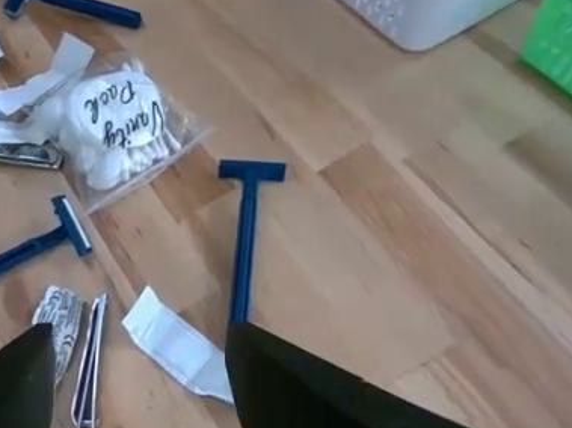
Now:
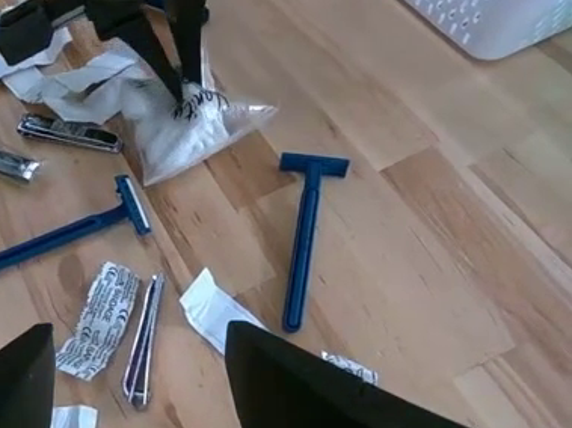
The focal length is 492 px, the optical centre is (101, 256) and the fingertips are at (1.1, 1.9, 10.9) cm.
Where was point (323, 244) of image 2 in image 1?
[264, 252]
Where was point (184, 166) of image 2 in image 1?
[125, 182]
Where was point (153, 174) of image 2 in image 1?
[93, 191]
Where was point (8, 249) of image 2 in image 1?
out of view
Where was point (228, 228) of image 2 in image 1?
[170, 242]
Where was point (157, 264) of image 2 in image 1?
[101, 285]
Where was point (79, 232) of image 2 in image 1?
[21, 257]
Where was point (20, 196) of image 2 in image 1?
out of view
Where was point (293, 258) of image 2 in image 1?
[235, 268]
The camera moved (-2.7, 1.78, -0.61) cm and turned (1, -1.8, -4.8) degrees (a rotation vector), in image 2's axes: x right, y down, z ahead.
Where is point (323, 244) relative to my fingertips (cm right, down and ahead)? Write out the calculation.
Match in image 1: (264, 252)
Lens distortion: small
With the camera's turn undone = (264, 252) rotated by (-1, 1.8, 4.8) degrees = (281, 275)
Disparity in x = 281 - 323 = -42 px
Pixels from centre = 281 - 101 = 180 px
Depth = (focal length * move right - pixels from centre * move ahead) / disparity = (492 * (-2.7) - 180 * (-0.61)) / (-42) = (-1328.4 - (-109.8)) / (-42) = -1218.6 / (-42) = 29.0 cm
Right of the camera = (x - centre x) * depth / focal length = (323 - 101) * 29.0 / 492 = 13.1 cm
Down from the camera = (y - centre y) * depth / focal length = (244 - 256) * 29.0 / 492 = -0.7 cm
From the fingertips = (right, down, depth) - fingertips = (13.1, -0.7, 29.0) - (1.1, 1.9, 10.9) = (12.0, -2.6, 18.1) cm
Between the fingers? no
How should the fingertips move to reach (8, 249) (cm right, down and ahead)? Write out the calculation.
Match in image 1: out of view, so can't triangulate
Depth: about 31.9 cm
Right of the camera = (x - centre x) * depth / focal length = (8 - 101) * 31.9 / 492 = -6.0 cm
Down from the camera = (y - centre y) * depth / focal length = (249 - 256) * 31.9 / 492 = -0.5 cm
From the fingertips = (right, down, depth) - fingertips = (-6.0, -0.5, 31.9) - (1.1, 1.9, 10.9) = (-7.1, -2.4, 21.0) cm
Between the fingers? no
